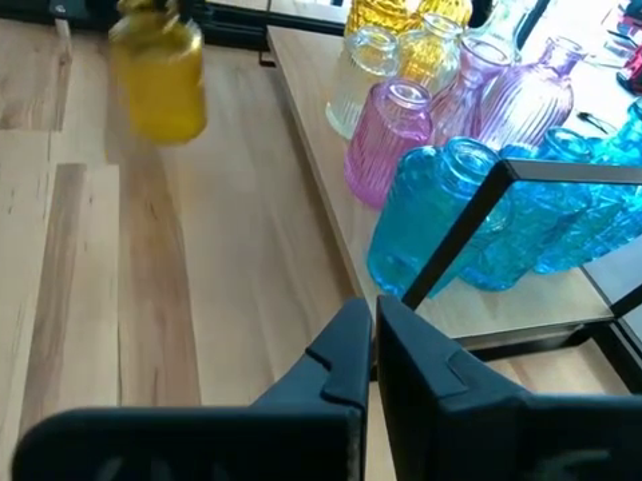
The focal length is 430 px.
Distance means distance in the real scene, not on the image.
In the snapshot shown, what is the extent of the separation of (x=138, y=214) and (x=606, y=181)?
29.6 centimetres

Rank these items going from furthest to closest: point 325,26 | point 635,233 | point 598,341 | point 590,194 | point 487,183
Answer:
point 325,26 → point 598,341 → point 635,233 → point 590,194 → point 487,183

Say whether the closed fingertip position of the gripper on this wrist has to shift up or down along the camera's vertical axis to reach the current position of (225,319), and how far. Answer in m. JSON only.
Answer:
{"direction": "down", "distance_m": 0.034}

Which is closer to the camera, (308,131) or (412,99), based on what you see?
(412,99)

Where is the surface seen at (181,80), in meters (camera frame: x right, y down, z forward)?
(-0.093, -0.107, 0.291)

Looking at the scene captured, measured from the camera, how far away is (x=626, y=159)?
0.258 meters

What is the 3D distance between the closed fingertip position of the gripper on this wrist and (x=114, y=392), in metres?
0.195

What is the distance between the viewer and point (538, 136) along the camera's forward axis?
327mm

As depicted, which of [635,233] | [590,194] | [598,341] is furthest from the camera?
[598,341]

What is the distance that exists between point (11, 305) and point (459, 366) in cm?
28.0

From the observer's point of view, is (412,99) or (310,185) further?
(310,185)

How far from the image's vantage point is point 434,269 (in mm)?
198

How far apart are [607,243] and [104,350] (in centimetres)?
33.3

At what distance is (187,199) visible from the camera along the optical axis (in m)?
0.350

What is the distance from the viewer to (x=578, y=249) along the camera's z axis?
0.300 metres

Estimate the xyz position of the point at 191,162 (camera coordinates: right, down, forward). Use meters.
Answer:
(-0.112, -0.068, 0.381)

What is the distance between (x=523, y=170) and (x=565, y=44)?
21.4 centimetres

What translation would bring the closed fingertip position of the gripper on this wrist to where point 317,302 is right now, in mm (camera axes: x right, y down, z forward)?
(-15, 26, 208)

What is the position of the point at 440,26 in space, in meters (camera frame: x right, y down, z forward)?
(0.101, -0.181, 0.363)

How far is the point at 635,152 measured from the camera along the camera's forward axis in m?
0.255

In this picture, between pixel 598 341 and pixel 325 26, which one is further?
pixel 325 26

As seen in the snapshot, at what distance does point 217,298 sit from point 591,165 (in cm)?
23.0

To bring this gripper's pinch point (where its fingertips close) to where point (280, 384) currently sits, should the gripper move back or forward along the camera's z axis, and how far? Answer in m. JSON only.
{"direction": "back", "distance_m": 0.045}

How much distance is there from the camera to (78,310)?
0.873 feet

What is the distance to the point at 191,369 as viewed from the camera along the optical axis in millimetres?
260

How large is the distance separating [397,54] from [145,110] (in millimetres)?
201

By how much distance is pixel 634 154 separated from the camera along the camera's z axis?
0.255m
